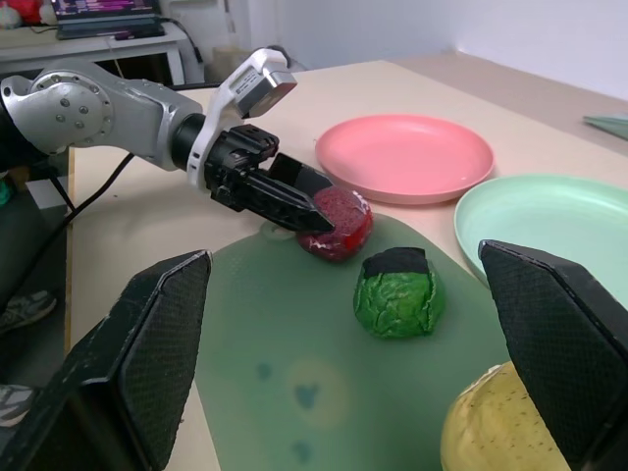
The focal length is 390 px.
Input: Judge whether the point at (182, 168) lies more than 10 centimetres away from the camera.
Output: Yep.
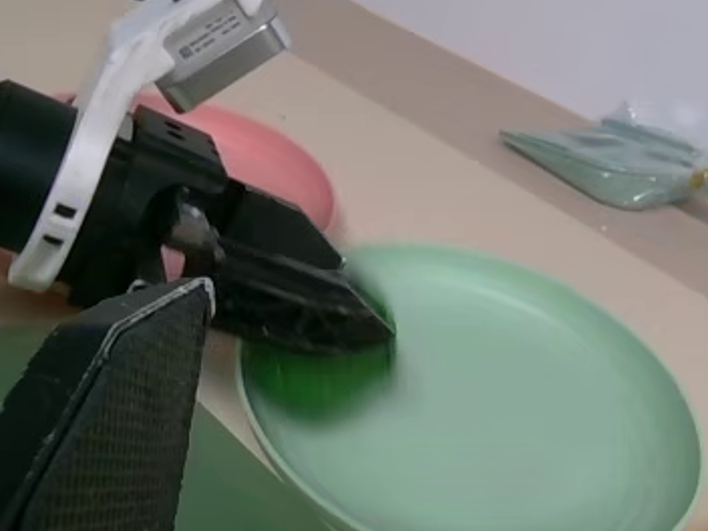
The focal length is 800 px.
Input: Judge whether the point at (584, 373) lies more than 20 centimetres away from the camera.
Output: Yep.
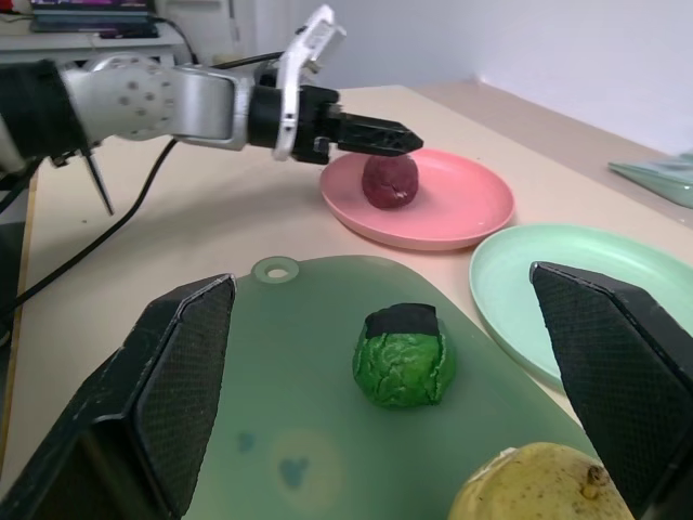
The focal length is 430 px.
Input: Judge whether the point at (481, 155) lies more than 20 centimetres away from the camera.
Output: Yep.
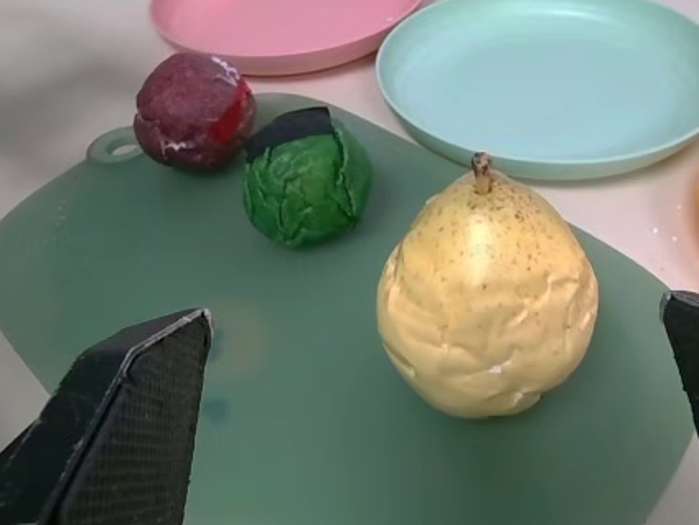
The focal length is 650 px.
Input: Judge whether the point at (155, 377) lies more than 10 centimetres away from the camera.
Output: Nope.
